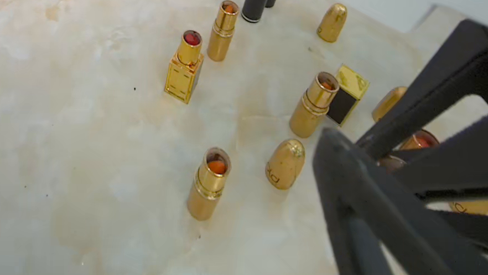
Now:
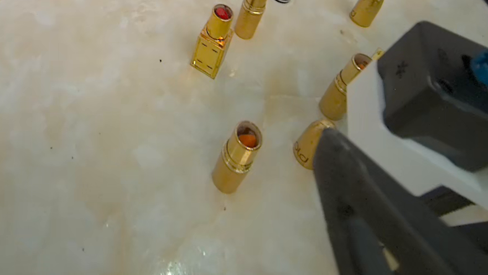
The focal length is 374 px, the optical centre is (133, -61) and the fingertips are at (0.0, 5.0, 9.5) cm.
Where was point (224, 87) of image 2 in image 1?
[198, 111]
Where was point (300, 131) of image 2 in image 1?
[271, 151]
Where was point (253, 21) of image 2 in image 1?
[223, 43]
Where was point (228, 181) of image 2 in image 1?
[202, 208]
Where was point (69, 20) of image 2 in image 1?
[43, 52]
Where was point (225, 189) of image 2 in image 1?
[199, 216]
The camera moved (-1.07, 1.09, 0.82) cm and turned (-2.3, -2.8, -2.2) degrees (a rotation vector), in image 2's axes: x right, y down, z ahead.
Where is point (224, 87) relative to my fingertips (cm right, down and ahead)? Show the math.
Match in image 1: (198, 111)
Lens distortion: small
Corrected for the turn = (198, 111) rotated by (2.3, 2.8, 2.2) degrees = (209, 97)
Parallax in x = 209 - 224 = -15 px
Pixels from centre = 209 - 133 = 76 px
Depth = (focal length × move right - pixels from centre × move ahead) / parallax = (374 × (-1.07) - 76 × 0.82) / (-15) = (-400.18 - 62.32) / (-15) = -462.5 / (-15) = 30.8 cm
Right of the camera ≈ 7.6 cm
Down from the camera ≈ 11.4 cm
From the fingertips = (right, down, depth) - fingertips = (7.6, 11.4, 30.8) - (0.0, 5.0, 9.5) = (7.6, 6.4, 21.3) cm
If I closed now, would that point be between the fingertips? no
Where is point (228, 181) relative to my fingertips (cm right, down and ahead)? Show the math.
Match in image 1: (202, 208)
Lens distortion: small
Corrected for the turn = (202, 208) rotated by (2.3, 2.8, 2.2) degrees = (209, 191)
Parallax in x = 209 - 228 = -19 px
Pixels from centre = 209 - 133 = 76 px
Depth = (focal length × move right - pixels from centre × move ahead) / parallax = (374 × (-1.07) - 76 × 0.82) / (-19) = (-400.18 - 62.32) / (-19) = -462.5 / (-19) = 24.3 cm
Right of the camera ≈ 6.2 cm
Down from the camera ≈ 14.7 cm
From the fingertips = (right, down, depth) - fingertips = (6.2, 14.7, 24.3) - (0.0, 5.0, 9.5) = (6.2, 9.7, 14.8) cm
If I closed now, would that point be between the fingertips? no
